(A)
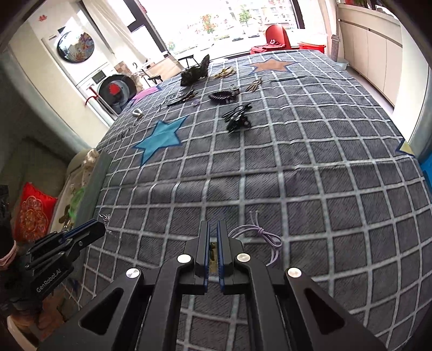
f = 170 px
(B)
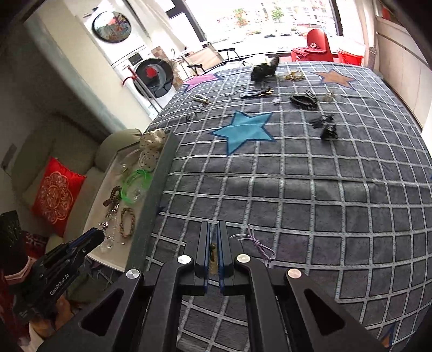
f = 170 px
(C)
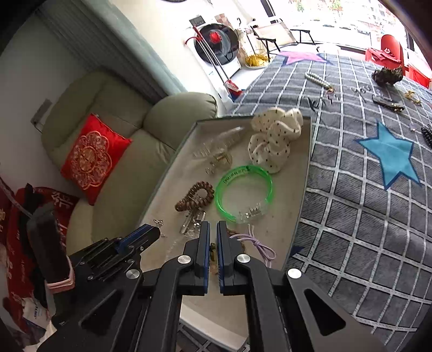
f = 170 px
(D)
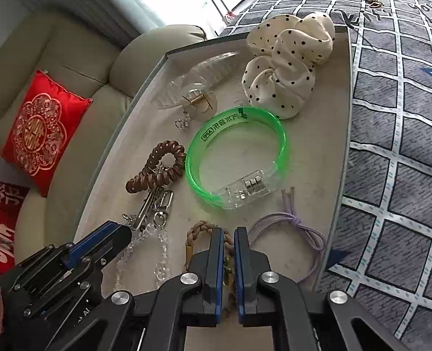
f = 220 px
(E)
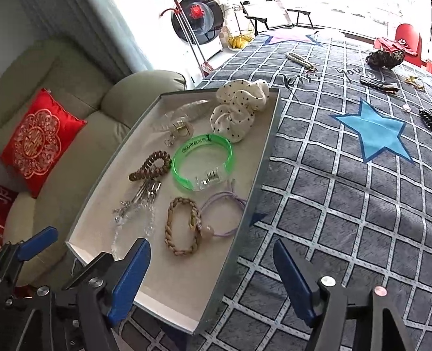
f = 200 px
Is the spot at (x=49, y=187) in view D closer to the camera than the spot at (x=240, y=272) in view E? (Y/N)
N.
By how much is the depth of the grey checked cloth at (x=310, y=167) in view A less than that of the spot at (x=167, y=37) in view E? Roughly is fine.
809 mm.
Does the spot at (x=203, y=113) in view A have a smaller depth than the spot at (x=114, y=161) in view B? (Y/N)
Y.
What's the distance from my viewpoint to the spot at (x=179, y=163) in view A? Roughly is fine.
Around 239 mm.
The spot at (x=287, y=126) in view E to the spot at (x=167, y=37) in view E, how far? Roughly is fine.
Around 1116 mm.
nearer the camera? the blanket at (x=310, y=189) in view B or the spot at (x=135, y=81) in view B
The blanket at (x=310, y=189) in view B.
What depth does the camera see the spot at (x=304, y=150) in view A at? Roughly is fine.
Around 172 mm.
